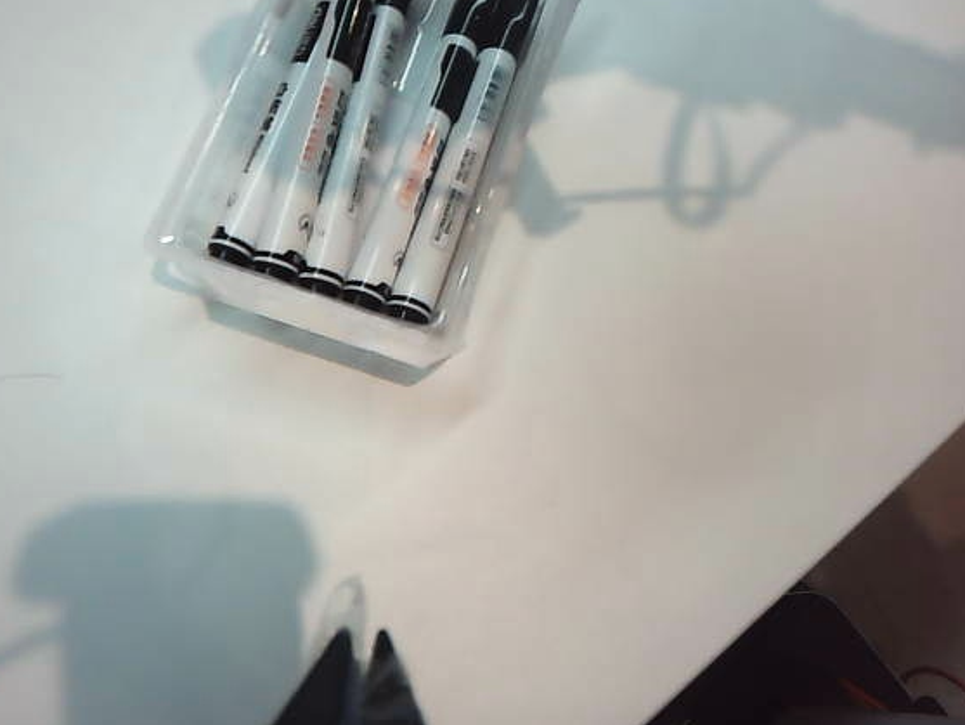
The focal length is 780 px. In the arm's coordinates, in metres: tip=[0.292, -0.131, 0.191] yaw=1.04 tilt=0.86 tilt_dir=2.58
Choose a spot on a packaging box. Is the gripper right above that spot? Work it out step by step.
Packaging box: pixel (511, 153)
Where the gripper would land: (383, 645)
Error right in the picture ≈ 0.041 m
Error up in the picture ≈ 0.174 m
Picture right, in the arm's axes = (cos(yaw), sin(yaw)) = (cos(1.04), sin(1.04)) = (0.506, 0.862)
Picture up, in the arm's axes = (-sin(yaw), cos(yaw)) = (-0.862, 0.506)
Move = error right × picture right + error up × picture up = 0.041 × (0.506, 0.862) + 0.174 × (-0.862, 0.506) = (-0.129, 0.123) m
Goal = tip + move = (0.292, -0.131) + (-0.129, 0.123) = (0.163, -0.008) m
Distance to move = √((-0.129)² + 0.123²) = 0.178 m
Lined up (within 0.02 m)? 0.178 ≥ 0.02, so no
